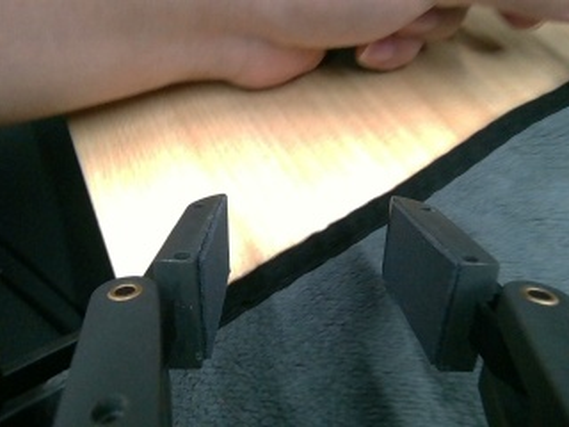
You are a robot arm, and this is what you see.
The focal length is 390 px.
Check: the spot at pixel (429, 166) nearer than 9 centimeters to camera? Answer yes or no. No.
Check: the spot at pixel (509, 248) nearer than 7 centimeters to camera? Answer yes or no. No.
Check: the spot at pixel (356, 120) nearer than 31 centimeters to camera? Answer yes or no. Yes.
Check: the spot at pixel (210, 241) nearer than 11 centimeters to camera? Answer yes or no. Yes.
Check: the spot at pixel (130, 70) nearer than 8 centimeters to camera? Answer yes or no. No.
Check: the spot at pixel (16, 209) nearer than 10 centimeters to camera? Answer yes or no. No.
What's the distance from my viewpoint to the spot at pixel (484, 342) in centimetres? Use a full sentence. The spot at pixel (484, 342) has a depth from the camera of 7.0 centimeters.
